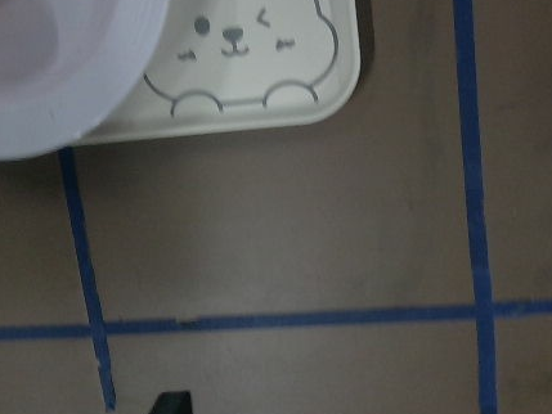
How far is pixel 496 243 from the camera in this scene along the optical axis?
327 millimetres

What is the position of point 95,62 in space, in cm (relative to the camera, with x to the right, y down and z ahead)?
(-10.1, -8.2, 34.3)

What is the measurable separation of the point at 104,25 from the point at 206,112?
0.074m

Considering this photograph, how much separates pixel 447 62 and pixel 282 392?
0.735 ft

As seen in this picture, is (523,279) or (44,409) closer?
(523,279)

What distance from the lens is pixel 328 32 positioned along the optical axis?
318 millimetres

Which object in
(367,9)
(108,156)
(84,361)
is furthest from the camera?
(84,361)

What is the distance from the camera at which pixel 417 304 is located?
346 millimetres

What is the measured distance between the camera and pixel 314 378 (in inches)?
14.66

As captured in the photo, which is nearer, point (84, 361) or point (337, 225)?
point (337, 225)

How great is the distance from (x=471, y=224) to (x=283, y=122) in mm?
120

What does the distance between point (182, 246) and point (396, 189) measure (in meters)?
0.135

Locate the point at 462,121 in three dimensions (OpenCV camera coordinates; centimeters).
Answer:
(10.1, -4.7, 31.5)

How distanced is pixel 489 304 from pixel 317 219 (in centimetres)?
11.1

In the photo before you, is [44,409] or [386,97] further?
[44,409]

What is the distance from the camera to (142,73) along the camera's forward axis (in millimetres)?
320

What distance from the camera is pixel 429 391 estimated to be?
357 mm

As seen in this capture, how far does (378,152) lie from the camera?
330 mm

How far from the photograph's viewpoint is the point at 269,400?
382 mm

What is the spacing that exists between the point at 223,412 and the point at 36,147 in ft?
0.649

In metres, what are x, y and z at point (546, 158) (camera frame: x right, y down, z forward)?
(0.146, -0.026, 0.309)

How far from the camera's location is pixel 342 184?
0.339 meters

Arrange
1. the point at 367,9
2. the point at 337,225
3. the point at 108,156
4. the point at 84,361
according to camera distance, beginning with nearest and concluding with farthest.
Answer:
1. the point at 367,9
2. the point at 337,225
3. the point at 108,156
4. the point at 84,361
